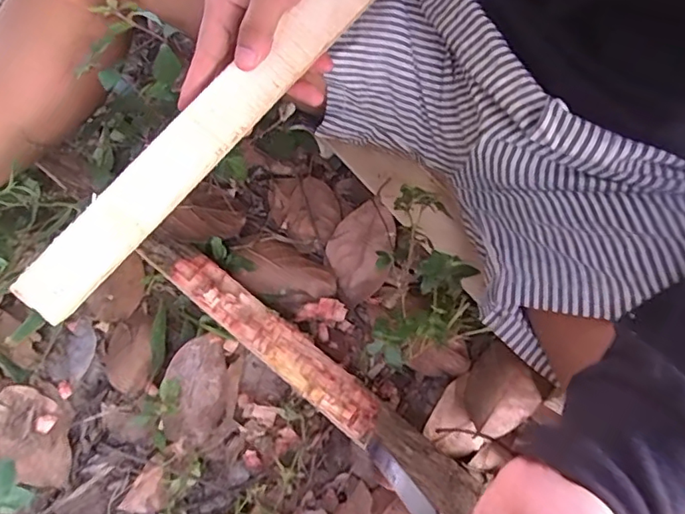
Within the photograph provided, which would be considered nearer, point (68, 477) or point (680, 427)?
point (680, 427)

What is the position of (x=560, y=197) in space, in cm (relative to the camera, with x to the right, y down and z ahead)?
(14.5, -4.2, 36.3)

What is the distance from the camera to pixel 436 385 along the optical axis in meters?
0.47

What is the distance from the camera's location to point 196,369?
445mm

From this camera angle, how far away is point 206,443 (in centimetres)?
43.1

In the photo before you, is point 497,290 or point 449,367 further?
point 449,367

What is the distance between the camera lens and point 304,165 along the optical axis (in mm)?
529

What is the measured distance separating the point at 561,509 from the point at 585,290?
0.15 m

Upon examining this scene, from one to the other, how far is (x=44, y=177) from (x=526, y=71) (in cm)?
45.2

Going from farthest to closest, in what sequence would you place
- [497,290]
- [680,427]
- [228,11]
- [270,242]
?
1. [270,242]
2. [497,290]
3. [228,11]
4. [680,427]

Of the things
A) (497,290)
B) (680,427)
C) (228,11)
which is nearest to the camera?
(680,427)

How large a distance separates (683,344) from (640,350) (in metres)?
0.02

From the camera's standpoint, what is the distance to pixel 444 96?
0.39m

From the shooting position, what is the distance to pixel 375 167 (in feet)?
1.63

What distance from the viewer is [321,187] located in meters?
0.52

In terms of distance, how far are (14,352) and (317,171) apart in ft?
1.00

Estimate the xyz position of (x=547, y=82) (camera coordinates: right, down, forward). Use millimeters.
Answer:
(123, -106, 314)

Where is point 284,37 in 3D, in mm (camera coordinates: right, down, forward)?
(-39, -148, 338)

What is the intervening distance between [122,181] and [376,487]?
299 millimetres

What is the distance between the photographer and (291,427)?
0.45 metres

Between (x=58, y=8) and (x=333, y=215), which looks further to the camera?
(x=333, y=215)

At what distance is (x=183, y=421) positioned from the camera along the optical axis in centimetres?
42.6

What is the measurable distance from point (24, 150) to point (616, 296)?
1.523ft
